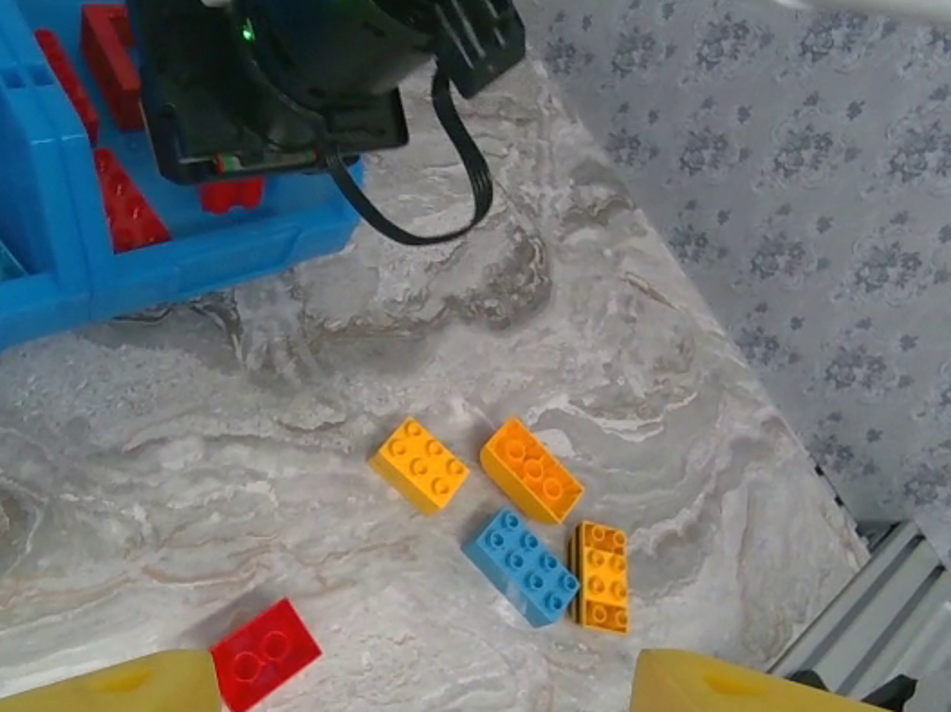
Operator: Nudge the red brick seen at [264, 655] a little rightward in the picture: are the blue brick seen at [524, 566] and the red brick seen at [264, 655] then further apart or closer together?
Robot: closer together
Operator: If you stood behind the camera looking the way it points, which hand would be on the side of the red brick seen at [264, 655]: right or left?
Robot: left
